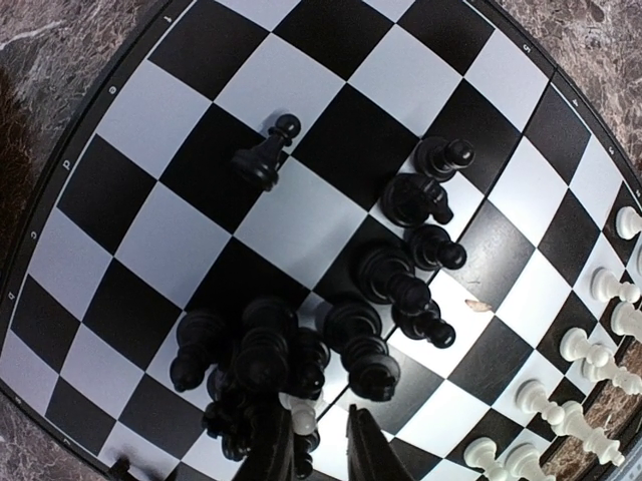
Question: From the wrist camera view, how far is the small white pawn located at (607, 288) from the fingertips, in m?
Answer: Distance from the claw tips to the small white pawn located at (607, 288) is estimated at 0.136 meters.

Question: What translation, sideways and vertical only, points the jaws at the board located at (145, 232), in m?
Answer: The horizontal and vertical correction to target the board is 0.058 meters left and 0.046 meters up.

Question: how far do I still have to push forward to be even with the board
In m, please.
Answer: Projected onto the approach axis, the distance from the fingertips to the board comes to 0.036 meters.

